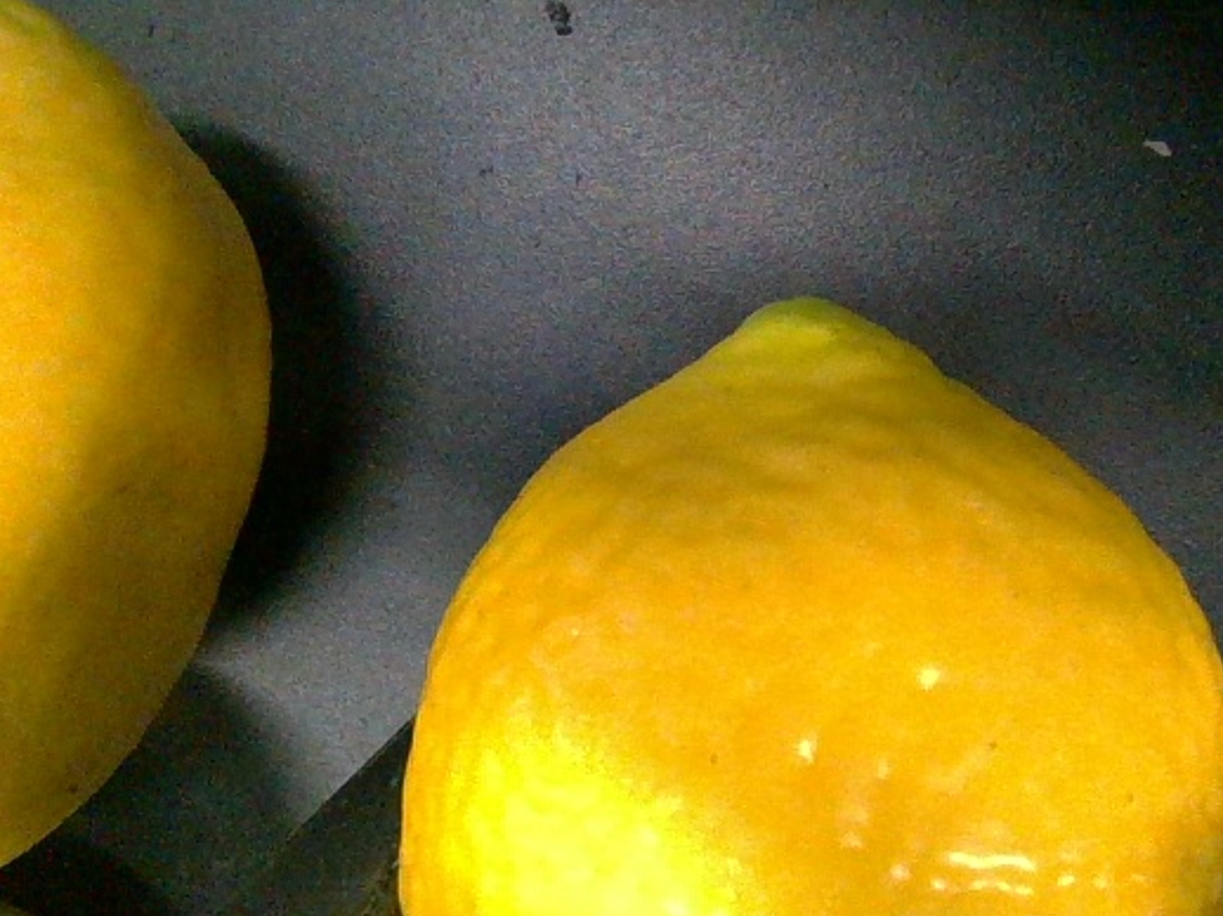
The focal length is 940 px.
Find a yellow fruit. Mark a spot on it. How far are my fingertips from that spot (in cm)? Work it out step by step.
Where the fingertips would meet: pixel (801, 676), depth ≈ 10.0 cm
Yellow fruit: pixel (825, 711), depth ≈ 5.6 cm
Forward = object depth - fingertip depth = 5.6 - 10.0 = -4.4 cm
Right of the fingertips ≈ -0.2 cm
Down from the fingertips ≈ -0.8 cm
Distance = √(forward² + right² + down²) = √((-4.4)² + (-0.2)² + (-0.8)²) = 4.5 cm
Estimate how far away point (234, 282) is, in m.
0.080
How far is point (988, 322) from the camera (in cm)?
9.6
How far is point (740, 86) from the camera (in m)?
0.093
